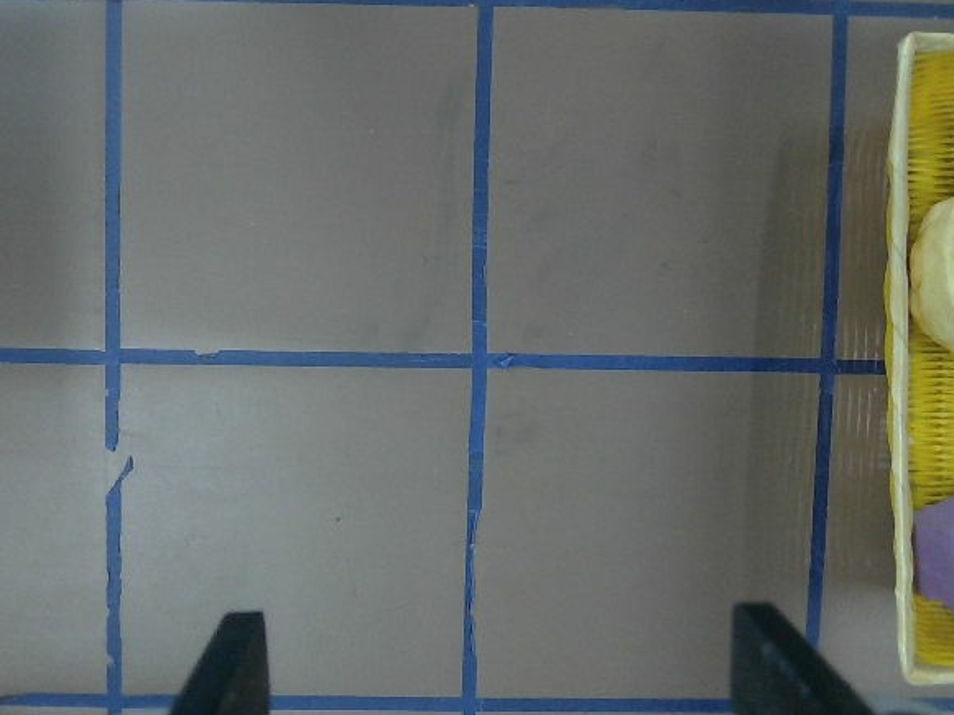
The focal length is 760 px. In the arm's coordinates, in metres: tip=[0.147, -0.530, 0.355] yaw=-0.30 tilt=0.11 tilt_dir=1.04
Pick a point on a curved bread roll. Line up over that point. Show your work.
Curved bread roll: pixel (936, 249)
Spot straight below the gripper: (448, 439)
Gap right in the image ≈ 0.300 m
Gap up in the image ≈ 0.116 m
Image right, in the arm's axes = (cos(yaw), sin(yaw)) = (cos(-0.30), sin(-0.30)) = (0.955, -0.296)
Image up, in the arm's axes = (-sin(yaw), cos(yaw)) = (0.296, 0.955)
Move = gap right × image right + gap up × image up = 0.300 × (0.955, -0.296) + 0.116 × (0.296, 0.955) = (0.321, 0.022) m
Goal = tip + move = (0.147, -0.530) + (0.321, 0.022) = (0.468, -0.508) m
Length of the move = √(0.321² + 0.022²) = 0.322 m
Lined up already (within 0.02 m)? 0.322 ≥ 0.02, so no
